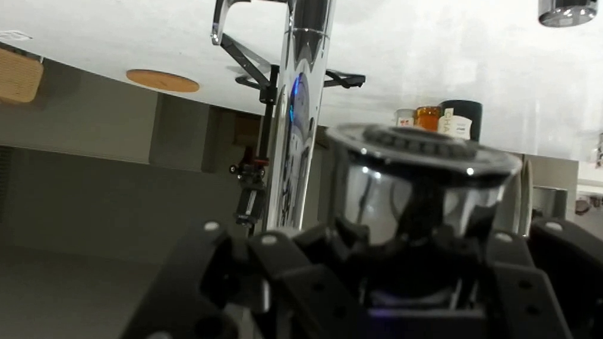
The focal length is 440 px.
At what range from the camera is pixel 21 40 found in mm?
902

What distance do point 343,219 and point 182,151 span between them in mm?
5129

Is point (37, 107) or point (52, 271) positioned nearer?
point (37, 107)

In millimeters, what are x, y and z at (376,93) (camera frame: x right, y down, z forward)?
(173, -175, 1008)

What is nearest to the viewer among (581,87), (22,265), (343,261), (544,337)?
(544,337)

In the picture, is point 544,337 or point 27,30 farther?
point 27,30

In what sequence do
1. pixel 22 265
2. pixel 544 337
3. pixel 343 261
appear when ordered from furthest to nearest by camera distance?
pixel 22 265 → pixel 343 261 → pixel 544 337

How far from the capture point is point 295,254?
11.5 centimetres

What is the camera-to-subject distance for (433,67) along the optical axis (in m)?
0.755

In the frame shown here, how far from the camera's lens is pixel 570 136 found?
1243 mm

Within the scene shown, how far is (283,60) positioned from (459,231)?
0.843ft

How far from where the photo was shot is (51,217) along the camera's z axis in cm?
598.2

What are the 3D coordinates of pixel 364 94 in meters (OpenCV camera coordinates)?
(0.149, -0.178, 1.038)

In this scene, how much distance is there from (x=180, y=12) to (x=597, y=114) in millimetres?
872

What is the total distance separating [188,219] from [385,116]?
508.8 cm

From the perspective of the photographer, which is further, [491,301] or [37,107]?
[37,107]

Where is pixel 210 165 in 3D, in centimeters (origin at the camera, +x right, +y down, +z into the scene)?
(-124.6, -5.8, 591.7)

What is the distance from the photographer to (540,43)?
59.1 centimetres

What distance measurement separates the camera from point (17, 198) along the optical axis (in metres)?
5.995

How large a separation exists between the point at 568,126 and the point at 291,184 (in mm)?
1048

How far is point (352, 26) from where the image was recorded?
60.8 cm

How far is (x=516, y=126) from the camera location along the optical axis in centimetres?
118.1

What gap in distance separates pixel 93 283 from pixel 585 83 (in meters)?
5.337
